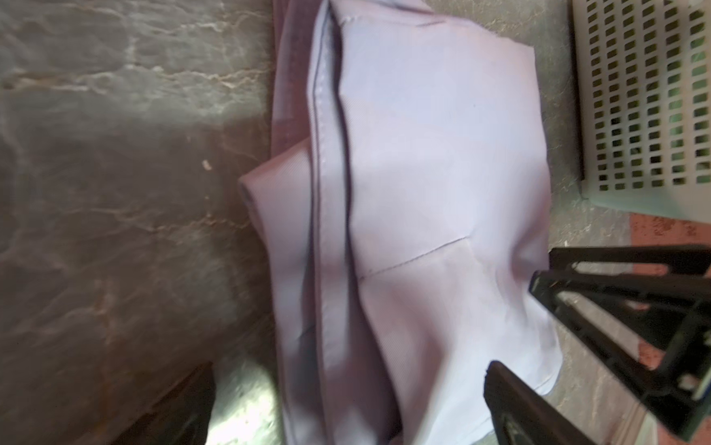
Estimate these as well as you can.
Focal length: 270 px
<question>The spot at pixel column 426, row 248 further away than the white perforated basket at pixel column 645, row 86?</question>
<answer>no</answer>
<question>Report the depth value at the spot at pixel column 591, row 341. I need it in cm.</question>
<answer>About 14.7 cm from the camera.</answer>
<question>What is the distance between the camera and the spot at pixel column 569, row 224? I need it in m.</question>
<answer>Close to 0.304 m.</answer>
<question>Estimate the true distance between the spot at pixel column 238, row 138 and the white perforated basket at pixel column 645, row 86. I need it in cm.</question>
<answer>approx 36.4 cm</answer>
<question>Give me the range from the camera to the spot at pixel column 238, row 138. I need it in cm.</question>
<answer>About 10.5 cm from the camera.</answer>
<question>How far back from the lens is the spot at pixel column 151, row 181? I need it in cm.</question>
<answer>Its depth is about 8.9 cm.</answer>
